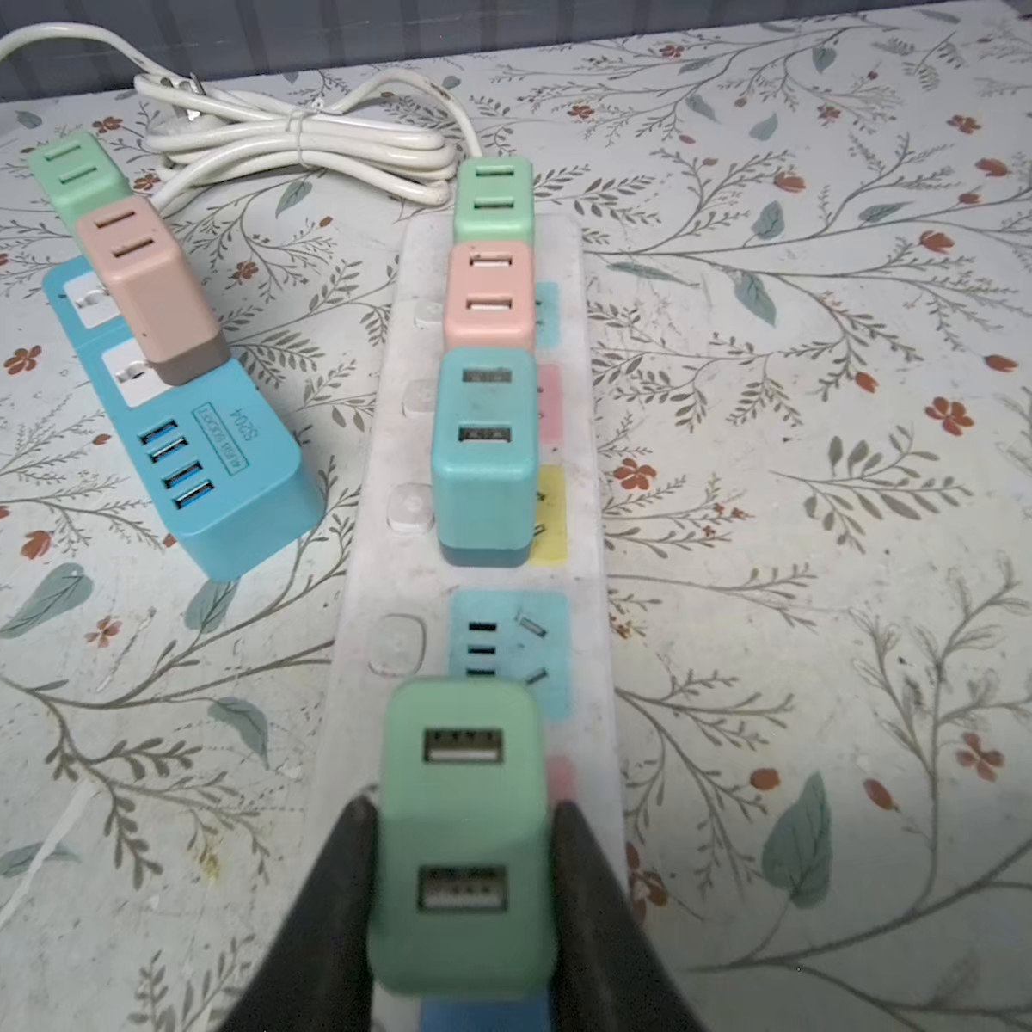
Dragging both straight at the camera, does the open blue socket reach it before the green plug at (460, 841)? no
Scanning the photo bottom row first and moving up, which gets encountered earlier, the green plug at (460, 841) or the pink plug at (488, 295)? the green plug
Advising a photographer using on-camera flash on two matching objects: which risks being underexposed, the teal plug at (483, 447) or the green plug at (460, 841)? the teal plug
